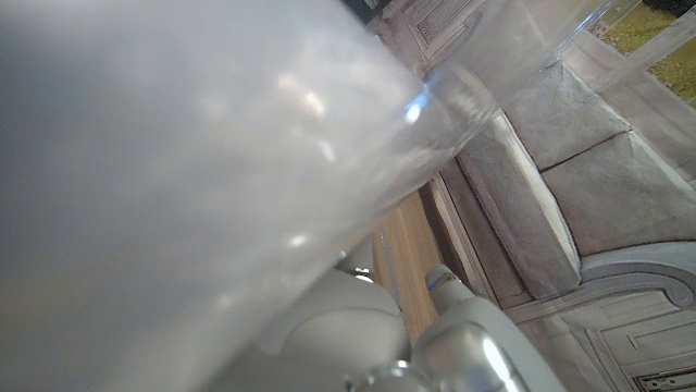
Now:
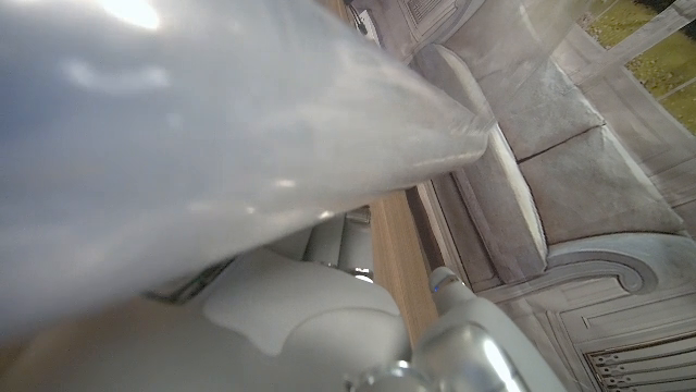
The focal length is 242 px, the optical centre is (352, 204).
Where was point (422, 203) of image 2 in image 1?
[441, 216]
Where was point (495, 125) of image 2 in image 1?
[512, 135]
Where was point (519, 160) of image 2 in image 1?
[541, 170]
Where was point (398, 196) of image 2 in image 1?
[416, 210]
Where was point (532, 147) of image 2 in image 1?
[554, 156]
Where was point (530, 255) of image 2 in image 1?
[561, 268]
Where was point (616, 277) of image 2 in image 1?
[661, 290]
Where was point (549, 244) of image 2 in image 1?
[582, 256]
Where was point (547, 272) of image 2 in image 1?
[582, 286]
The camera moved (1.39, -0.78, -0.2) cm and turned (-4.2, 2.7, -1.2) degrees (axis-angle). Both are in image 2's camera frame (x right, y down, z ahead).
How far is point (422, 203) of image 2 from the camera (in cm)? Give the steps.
In image 1: (441, 216)
Lens distortion: small
Corrected for the turn = (441, 216) rotated by (4.2, -2.7, 1.2) degrees = (428, 200)
Parallax in x = 428 - 422 = 6 px, too small to triangulate
Depth by eye: about 57.0 cm
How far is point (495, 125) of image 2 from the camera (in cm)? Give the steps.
In image 1: (512, 135)
Lens distortion: small
Corrected for the turn = (512, 135) rotated by (4.2, -2.7, 1.2) degrees = (501, 121)
Parallax in x = 501 - 495 = 6 px, too small to triangulate
Depth by eye: about 51.3 cm
